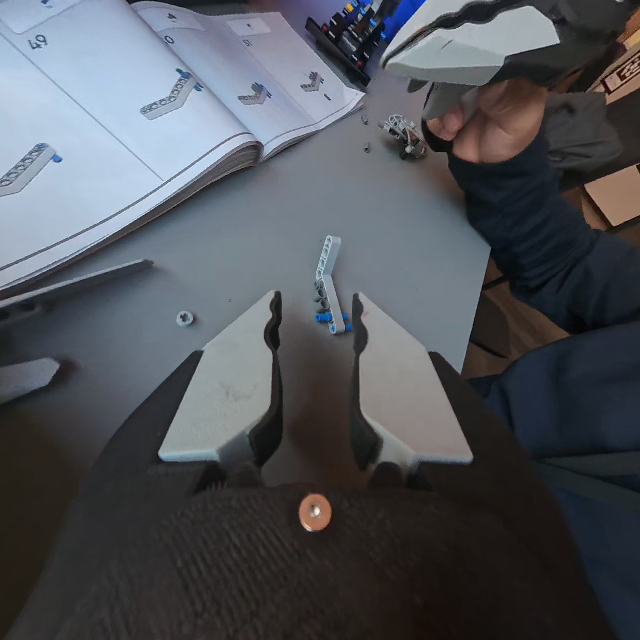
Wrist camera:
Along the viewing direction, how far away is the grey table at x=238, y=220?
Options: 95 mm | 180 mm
180 mm
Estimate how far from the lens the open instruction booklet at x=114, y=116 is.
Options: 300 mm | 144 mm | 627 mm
144 mm
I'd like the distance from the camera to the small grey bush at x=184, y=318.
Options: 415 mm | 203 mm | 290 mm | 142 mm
142 mm
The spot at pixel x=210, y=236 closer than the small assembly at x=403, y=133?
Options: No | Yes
Yes
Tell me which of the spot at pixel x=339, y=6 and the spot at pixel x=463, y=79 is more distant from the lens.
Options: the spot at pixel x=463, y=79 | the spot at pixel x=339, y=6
the spot at pixel x=339, y=6
